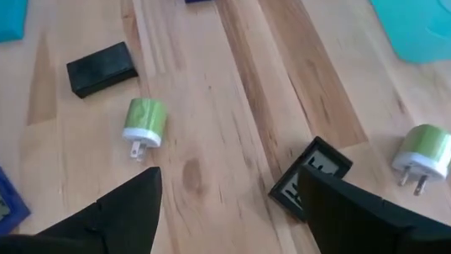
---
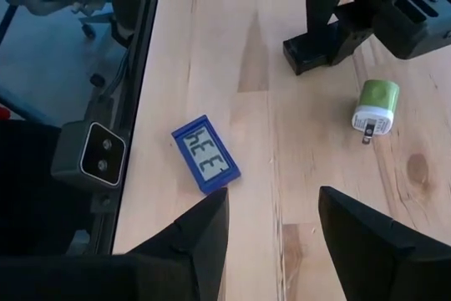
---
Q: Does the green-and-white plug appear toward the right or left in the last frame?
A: Right.
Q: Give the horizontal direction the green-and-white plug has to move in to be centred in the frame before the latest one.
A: Right.
